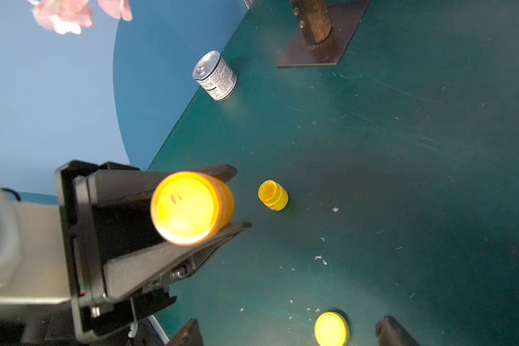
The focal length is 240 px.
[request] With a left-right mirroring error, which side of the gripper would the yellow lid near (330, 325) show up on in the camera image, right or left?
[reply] Left
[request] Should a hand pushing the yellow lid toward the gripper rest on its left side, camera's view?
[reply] No
